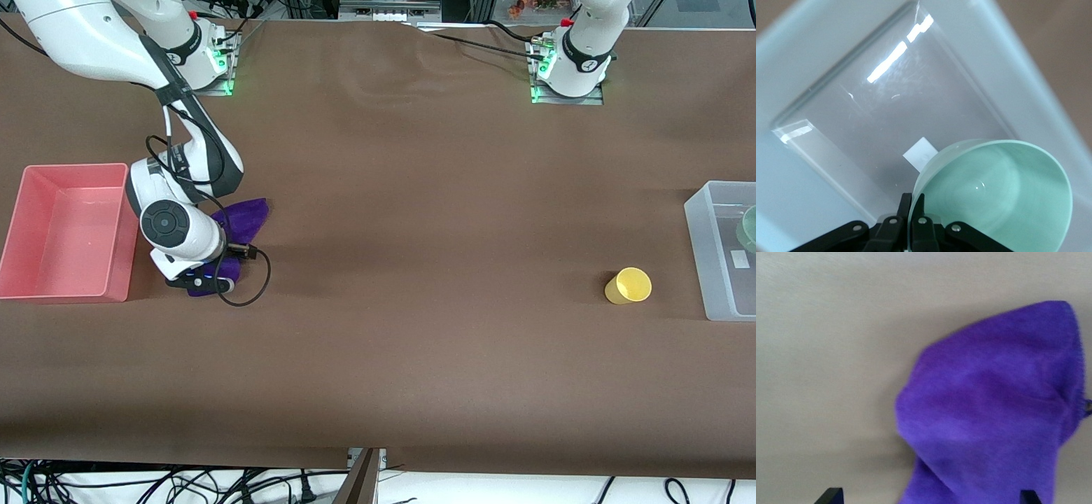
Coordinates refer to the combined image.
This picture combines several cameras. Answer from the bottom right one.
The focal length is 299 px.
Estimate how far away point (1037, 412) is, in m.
0.18
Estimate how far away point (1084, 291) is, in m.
0.20
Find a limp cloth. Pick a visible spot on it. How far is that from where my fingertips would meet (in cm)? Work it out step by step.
Where the fingertips would meet: pixel (934, 496), depth ≈ 16.4 cm
Limp cloth: pixel (991, 464), depth ≈ 18.7 cm
Forward = object depth − fingertip depth = 18.7 − 16.4 = 2.3 cm
Right of the fingertips ≈ 3.4 cm
Down from the fingertips ≈ -1.1 cm
Total distance = √(forward² + right² + down²) = √(2.3² + 3.4² + (-1.1)²) = 4.2 cm
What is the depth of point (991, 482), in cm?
19.2
